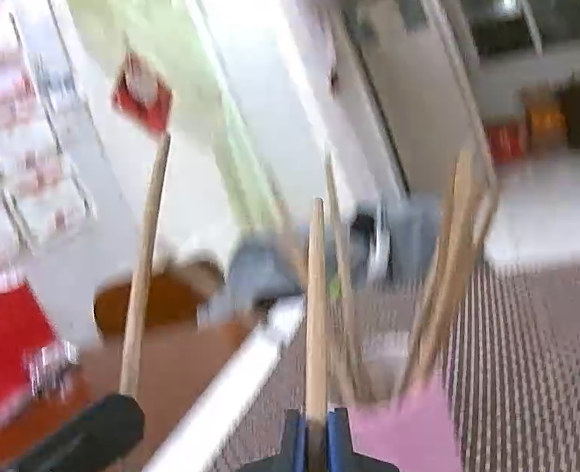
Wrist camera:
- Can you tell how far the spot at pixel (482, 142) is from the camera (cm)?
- ~330.8 centimetres.
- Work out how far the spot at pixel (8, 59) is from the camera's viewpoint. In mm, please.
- ~1177 millimetres.
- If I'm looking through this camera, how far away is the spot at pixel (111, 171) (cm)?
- ~150.1 centimetres.
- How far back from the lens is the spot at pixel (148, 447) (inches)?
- ~18.9 inches.
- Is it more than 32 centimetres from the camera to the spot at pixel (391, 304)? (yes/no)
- Yes.
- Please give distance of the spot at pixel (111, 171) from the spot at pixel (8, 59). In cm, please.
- ~53.1 centimetres.
